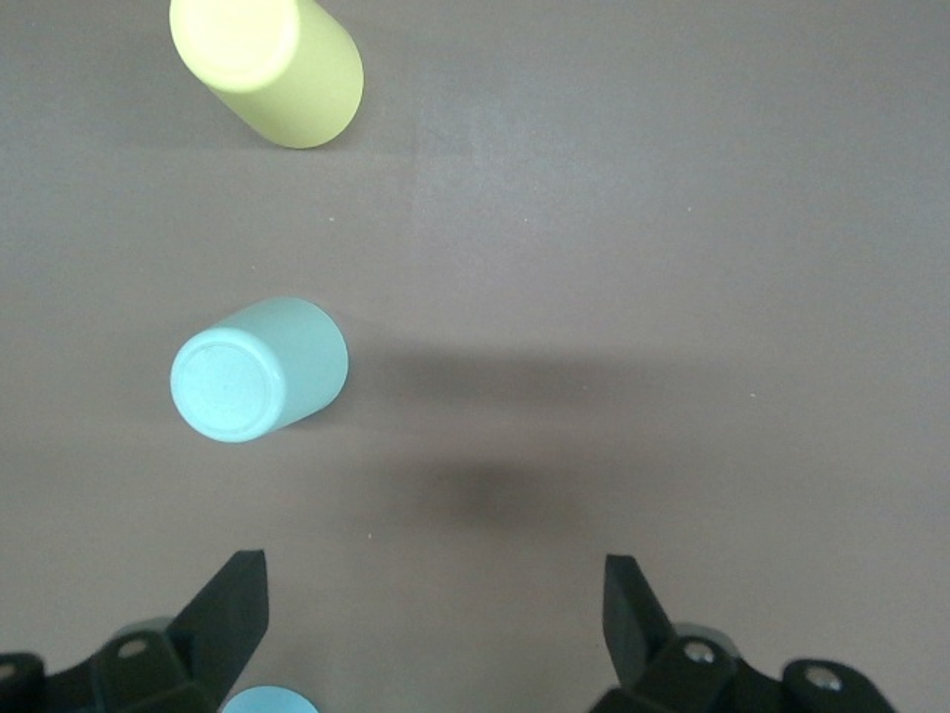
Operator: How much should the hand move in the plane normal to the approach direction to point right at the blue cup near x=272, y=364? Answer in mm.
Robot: 85 millimeters to the left, 45 millimeters up
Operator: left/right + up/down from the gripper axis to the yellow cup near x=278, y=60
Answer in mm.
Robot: 75 millimeters to the left, 178 millimeters up
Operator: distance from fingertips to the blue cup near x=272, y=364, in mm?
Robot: 146 millimeters
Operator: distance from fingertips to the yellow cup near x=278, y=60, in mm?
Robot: 220 millimeters
